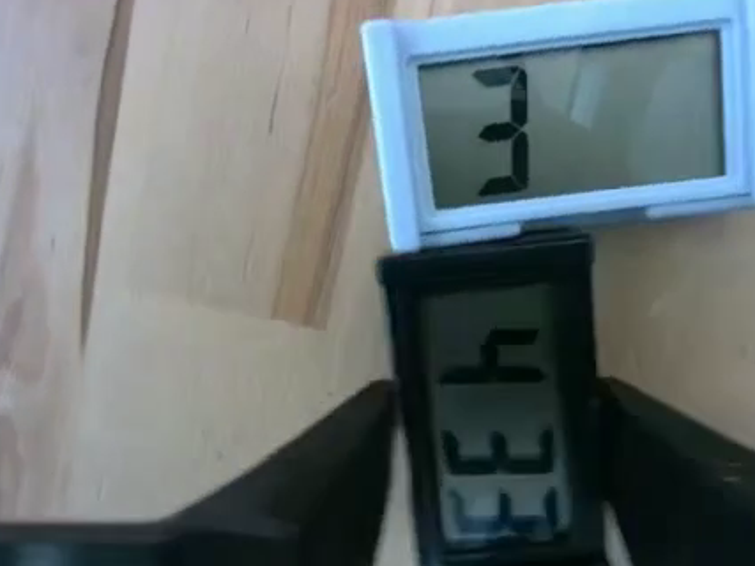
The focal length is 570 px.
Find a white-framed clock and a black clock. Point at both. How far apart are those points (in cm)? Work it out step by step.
White-framed clock: at (584, 110), depth ~ 8.8 cm
Black clock: at (488, 301), depth ~ 8.6 cm
Gap in the image plane ~ 3.3 cm
Depth gap = 8.8 - 8.6 = 0.2 cm
Distance = sqrt(gap in the image plane**2 + depth gap**2) = sqrt(3.3**2 + 0.2**2) = 3.3 cm
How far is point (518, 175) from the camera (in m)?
0.09
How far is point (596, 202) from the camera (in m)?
0.09
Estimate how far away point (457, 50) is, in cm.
8.5
